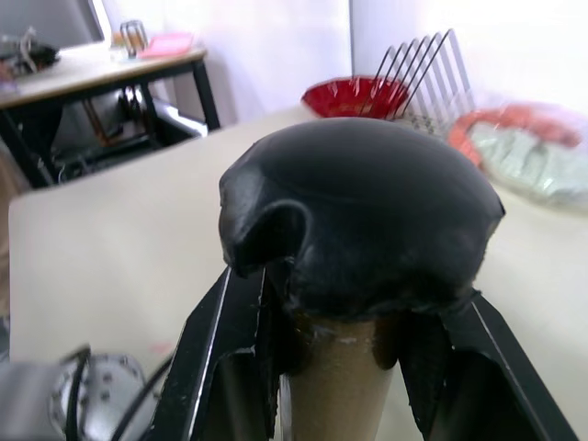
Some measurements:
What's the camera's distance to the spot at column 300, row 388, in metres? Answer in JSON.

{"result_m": 0.076}

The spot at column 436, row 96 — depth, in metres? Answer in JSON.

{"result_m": 0.739}

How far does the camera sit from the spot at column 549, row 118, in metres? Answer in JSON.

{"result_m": 0.587}

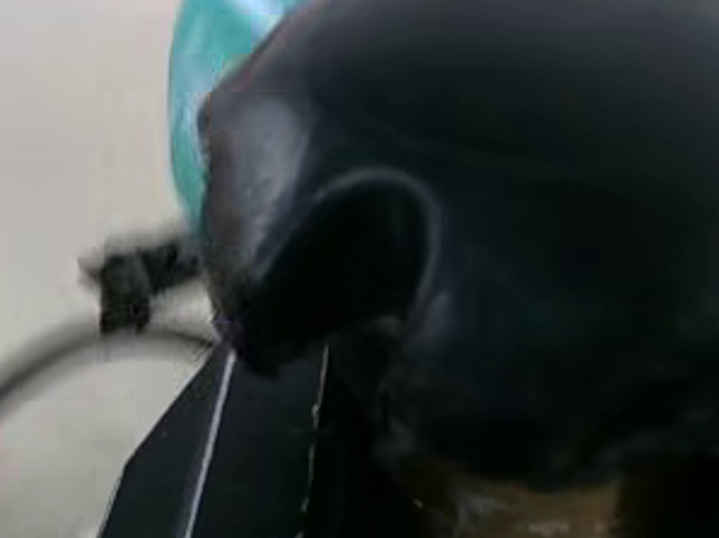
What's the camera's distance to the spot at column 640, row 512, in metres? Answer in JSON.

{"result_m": 0.067}

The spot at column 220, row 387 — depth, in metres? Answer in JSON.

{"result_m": 0.072}

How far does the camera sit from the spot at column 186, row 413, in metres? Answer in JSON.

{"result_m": 0.070}

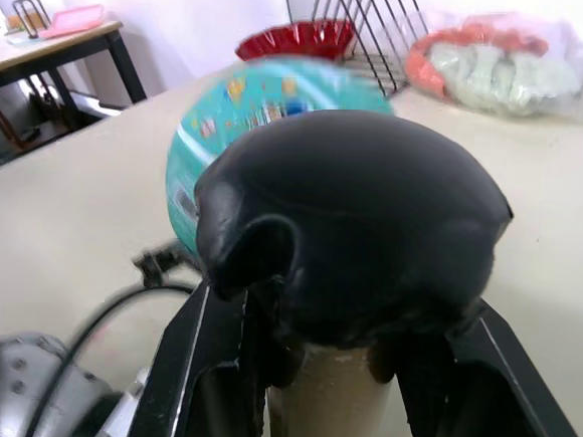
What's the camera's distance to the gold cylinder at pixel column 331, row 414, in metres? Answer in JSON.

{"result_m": 0.075}

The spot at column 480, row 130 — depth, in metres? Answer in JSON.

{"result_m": 0.460}

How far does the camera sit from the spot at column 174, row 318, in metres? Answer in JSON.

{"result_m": 0.067}

